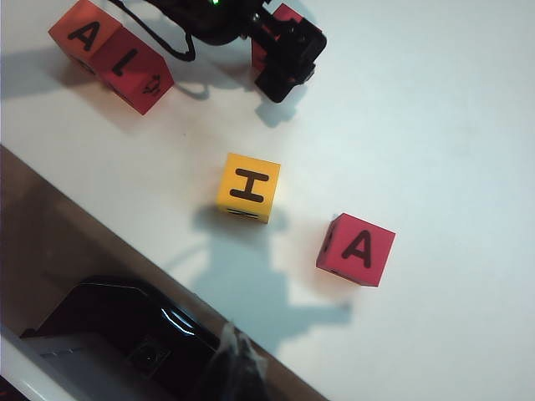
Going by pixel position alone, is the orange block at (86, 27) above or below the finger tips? above
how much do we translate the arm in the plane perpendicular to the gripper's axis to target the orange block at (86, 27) 18.2 centimeters to the left, then 3.0 centimeters up
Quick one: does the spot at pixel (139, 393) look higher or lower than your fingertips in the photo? lower
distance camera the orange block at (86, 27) 37.7 centimeters
